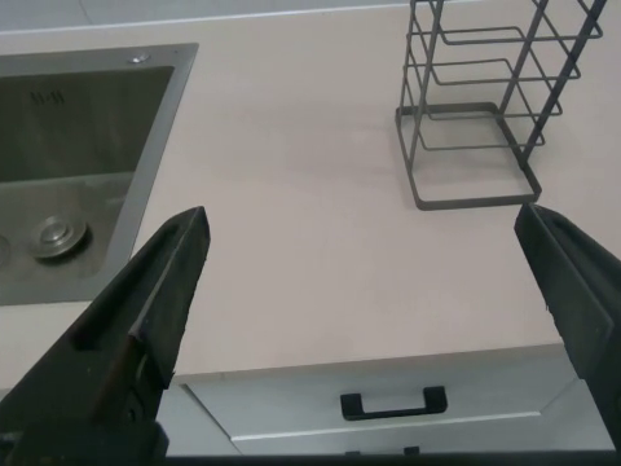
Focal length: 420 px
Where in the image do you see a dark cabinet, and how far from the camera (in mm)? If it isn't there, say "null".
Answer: null
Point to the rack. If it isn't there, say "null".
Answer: (478, 104)
